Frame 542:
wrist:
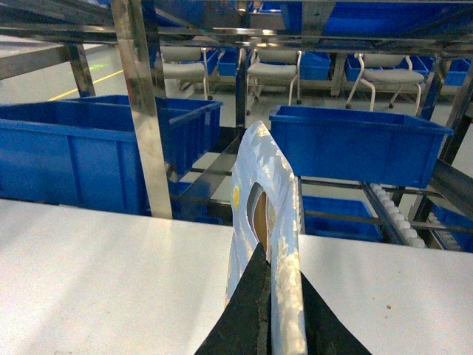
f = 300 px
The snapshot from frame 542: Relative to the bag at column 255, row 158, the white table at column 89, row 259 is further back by 0.30 m.
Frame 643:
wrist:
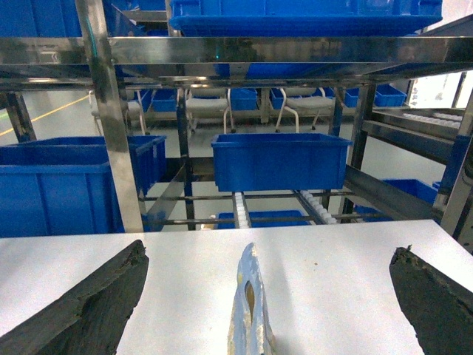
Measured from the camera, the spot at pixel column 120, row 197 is 0.55 m away.
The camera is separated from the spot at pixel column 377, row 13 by 0.43 m.
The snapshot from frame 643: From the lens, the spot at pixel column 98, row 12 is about 0.42 m away.
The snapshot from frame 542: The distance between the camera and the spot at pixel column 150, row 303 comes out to 0.36 m.
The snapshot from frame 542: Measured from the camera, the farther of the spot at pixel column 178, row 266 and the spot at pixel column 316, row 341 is the spot at pixel column 178, row 266.
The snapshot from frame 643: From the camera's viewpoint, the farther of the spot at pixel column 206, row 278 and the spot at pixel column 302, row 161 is the spot at pixel column 302, row 161.
